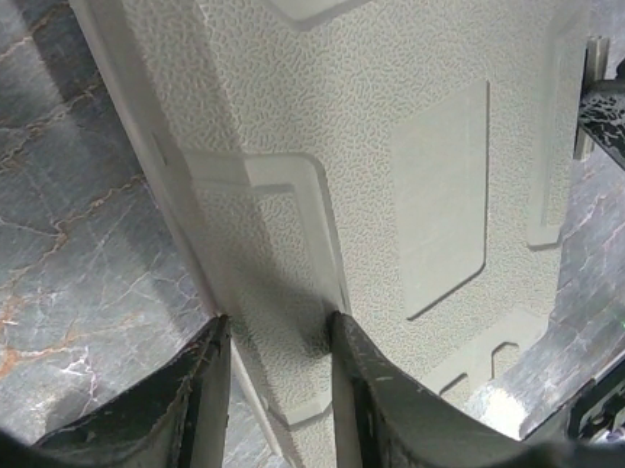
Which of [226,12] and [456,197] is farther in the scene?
[456,197]

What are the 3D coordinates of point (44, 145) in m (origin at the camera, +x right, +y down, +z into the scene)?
(-0.063, -0.021, 0.131)

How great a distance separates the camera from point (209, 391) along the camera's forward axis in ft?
0.326

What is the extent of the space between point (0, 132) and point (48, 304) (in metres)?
0.049

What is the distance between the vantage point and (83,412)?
0.171 metres

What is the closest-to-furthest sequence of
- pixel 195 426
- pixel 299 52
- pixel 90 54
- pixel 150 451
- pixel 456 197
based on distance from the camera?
pixel 150 451 < pixel 195 426 < pixel 299 52 < pixel 90 54 < pixel 456 197

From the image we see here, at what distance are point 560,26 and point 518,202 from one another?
50mm

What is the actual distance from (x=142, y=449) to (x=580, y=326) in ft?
1.211

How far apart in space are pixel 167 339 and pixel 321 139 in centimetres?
9.4

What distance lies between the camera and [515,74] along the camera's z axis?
0.472 ft

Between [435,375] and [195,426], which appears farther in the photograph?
[435,375]

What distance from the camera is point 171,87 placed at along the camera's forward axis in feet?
0.339

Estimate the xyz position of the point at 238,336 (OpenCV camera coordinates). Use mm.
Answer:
(-18, 25, 139)

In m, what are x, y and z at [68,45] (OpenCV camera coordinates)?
(-0.054, -0.042, 0.125)

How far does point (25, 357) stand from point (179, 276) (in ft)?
0.157

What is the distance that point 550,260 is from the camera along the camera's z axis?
198mm

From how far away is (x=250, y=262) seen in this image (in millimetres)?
125

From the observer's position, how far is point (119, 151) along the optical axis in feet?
0.466

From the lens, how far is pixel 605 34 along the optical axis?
0.242 meters

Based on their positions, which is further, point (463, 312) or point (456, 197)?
point (463, 312)

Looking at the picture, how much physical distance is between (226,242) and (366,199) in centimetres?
3.4

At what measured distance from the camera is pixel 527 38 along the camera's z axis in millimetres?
140

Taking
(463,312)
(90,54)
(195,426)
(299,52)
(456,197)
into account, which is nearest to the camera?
(195,426)
